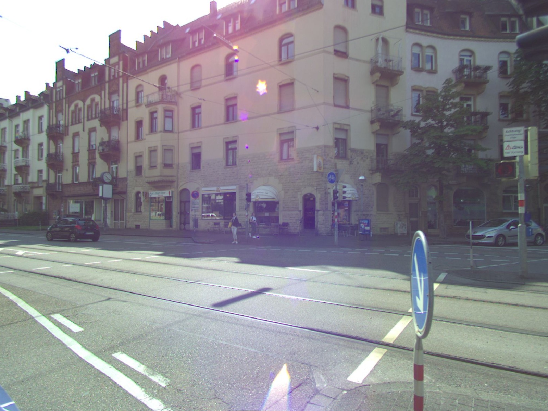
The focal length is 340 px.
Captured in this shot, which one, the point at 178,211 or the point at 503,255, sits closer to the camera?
the point at 503,255

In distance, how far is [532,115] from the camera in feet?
92.2

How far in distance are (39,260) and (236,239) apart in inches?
411

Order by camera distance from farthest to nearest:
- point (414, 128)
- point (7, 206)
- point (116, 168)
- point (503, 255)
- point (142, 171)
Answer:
point (7, 206)
point (116, 168)
point (142, 171)
point (414, 128)
point (503, 255)

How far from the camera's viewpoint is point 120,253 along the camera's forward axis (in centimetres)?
1272

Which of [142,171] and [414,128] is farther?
[142,171]

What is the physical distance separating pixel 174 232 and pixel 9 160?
37.7m

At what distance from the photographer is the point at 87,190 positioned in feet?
122

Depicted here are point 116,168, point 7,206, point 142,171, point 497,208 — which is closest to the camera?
point 497,208

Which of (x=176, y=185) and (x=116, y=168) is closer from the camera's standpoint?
(x=176, y=185)

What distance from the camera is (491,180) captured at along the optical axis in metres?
27.7

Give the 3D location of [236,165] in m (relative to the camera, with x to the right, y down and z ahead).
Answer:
(-2.91, -3.01, 26.36)

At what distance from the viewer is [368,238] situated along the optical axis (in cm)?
2091

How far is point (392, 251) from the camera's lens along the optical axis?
47.9 ft

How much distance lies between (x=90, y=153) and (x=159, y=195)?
13.0 metres

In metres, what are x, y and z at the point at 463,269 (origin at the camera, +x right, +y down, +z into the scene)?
(4.87, 1.59, 9.17)

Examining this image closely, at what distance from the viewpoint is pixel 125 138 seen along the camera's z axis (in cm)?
3377

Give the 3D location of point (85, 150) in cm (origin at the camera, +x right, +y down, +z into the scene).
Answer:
(-2143, -610, 3749)

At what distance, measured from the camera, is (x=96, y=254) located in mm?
12134

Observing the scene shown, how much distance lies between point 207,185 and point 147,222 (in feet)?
26.2

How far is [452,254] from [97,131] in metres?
36.2

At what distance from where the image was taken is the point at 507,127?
27919 millimetres

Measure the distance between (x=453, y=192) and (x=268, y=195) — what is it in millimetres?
14392
